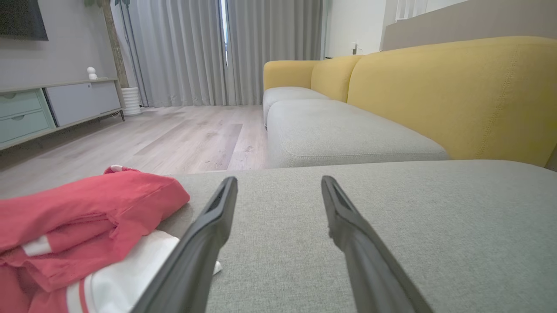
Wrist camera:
Euclidean the yellow backrest at <457, 91>–the garment at <82, 226> (centimeters) = 96.6
sensor-to-yellow backrest at <457, 91> distance (centimeters) = 68.1
the garment at <82, 226> distance from lens (centimeters) = 19.3
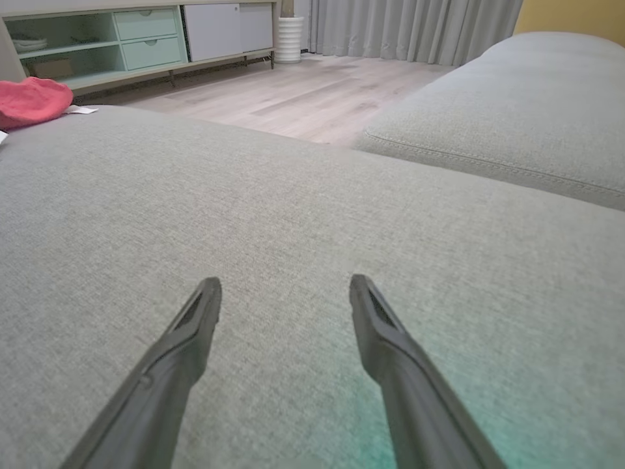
Euclidean the spot at <165, 61>–the spot at <461, 367> (centimeters) = 241.5
sensor-to-spot at <155, 42> distance (centimeters) = 191.0
the spot at <396, 338> distance from lens (centimeters) = 7.8
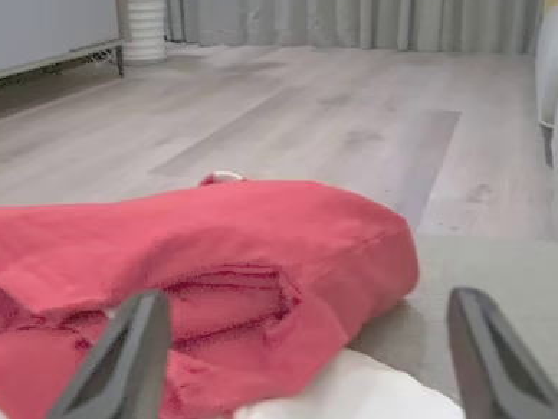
Euclidean the spot at <210, 65>–the spot at <322, 84> (centimeters) = 66.8
sensor-to-spot at <158, 35> distance (centimeters) = 337.7
the spot at <325, 377> distance from lens (centimeters) = 28.6
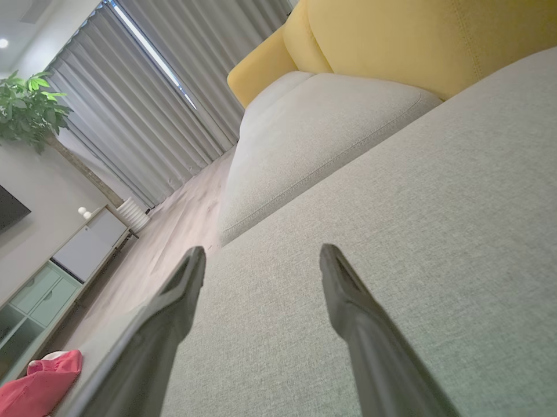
Euclidean the spot at <426, 235>–the potted plant at <26, 109> (centimeters) = 361.4
sensor-to-spot at <488, 249> distance (centimeters) = 19.2
the potted plant at <26, 109> distance from lens (centimeters) = 260.6
